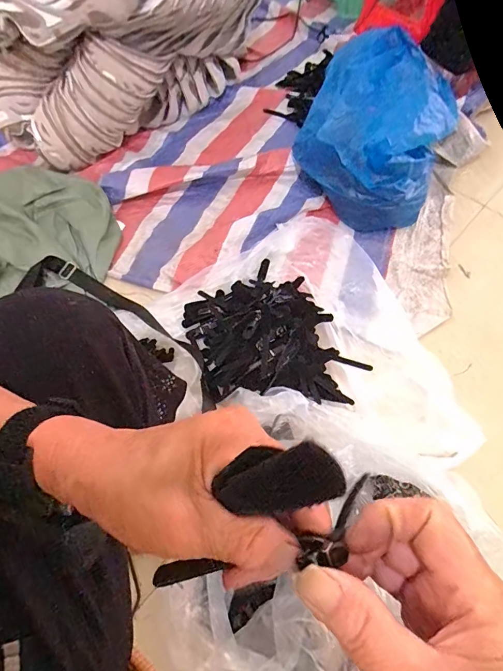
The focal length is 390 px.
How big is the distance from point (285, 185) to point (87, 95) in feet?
1.68

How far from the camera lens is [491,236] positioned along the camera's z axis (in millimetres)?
868

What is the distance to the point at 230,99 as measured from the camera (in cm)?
110.7

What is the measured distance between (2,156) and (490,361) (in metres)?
1.33

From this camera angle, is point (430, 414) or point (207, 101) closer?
point (430, 414)

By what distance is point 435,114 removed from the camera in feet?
2.49

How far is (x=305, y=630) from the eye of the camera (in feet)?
1.67

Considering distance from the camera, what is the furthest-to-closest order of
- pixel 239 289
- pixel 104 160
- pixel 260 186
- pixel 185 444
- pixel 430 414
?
pixel 104 160
pixel 260 186
pixel 239 289
pixel 430 414
pixel 185 444

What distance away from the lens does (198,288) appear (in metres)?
0.81

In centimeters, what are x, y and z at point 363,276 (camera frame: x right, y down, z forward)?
(23.0, -12.2, 80.6)

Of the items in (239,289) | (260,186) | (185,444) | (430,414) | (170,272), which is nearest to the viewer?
(185,444)

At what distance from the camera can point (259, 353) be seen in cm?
70.5

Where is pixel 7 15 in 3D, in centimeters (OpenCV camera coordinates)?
(-48.4, -63.5, 77.6)

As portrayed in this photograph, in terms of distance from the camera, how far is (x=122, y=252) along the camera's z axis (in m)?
0.90

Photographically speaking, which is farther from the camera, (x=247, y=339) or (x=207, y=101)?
(x=207, y=101)

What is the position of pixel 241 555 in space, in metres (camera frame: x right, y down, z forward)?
(-0.004, 0.089, 0.158)

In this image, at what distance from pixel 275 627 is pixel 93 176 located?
1.08 meters

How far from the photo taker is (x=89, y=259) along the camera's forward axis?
859 millimetres

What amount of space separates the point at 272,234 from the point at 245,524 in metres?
0.74

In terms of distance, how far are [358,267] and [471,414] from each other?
34.8 cm

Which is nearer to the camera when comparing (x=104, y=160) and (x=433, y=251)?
(x=433, y=251)

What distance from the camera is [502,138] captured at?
0.98 meters

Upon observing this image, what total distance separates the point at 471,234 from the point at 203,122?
76.9 centimetres
